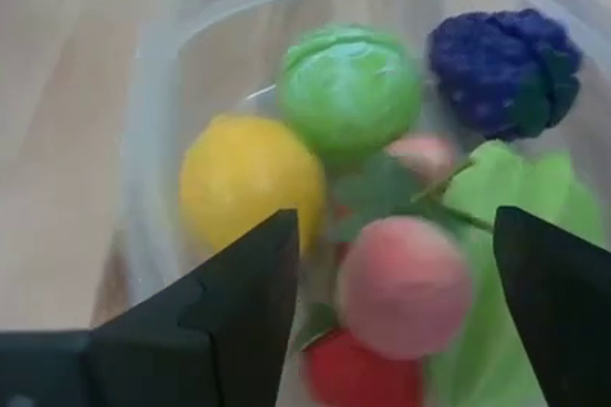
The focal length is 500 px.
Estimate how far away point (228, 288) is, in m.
0.069
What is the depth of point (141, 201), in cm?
17.8
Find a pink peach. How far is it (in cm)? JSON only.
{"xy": [401, 286], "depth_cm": 11.9}
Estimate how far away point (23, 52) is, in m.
0.214
